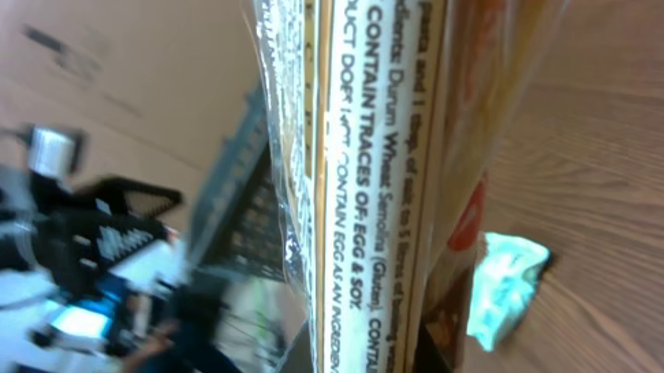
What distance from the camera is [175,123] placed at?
156.3cm

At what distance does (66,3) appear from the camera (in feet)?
4.604

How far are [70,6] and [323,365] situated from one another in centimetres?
167.1

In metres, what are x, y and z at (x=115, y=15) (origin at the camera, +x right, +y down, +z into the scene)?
(-0.680, -0.540, 1.432)

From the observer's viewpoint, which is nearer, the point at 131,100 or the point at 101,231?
the point at 101,231

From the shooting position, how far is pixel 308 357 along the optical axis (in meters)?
0.068

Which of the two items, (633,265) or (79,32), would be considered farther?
(79,32)

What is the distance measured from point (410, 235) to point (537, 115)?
1.922ft

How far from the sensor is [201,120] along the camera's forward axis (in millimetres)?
1571

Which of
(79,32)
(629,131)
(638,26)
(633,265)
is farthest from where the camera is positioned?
(79,32)

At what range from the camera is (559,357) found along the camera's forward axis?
1.328 feet

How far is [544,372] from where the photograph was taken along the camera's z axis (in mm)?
412

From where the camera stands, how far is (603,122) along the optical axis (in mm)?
475

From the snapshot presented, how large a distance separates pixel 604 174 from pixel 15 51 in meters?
1.654

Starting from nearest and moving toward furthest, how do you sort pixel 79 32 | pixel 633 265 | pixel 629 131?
pixel 633 265, pixel 629 131, pixel 79 32

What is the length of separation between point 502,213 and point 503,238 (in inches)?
2.04

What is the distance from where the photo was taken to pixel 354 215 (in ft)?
0.186

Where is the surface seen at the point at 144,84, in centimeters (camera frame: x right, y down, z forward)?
(-62.1, -34.1, 150.9)

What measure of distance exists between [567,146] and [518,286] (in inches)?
6.96

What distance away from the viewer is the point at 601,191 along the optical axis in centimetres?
44.0

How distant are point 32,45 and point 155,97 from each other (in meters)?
0.379

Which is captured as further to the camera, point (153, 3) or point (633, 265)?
point (153, 3)

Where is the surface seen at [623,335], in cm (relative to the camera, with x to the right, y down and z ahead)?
(25.1, 12.8, 36.3)
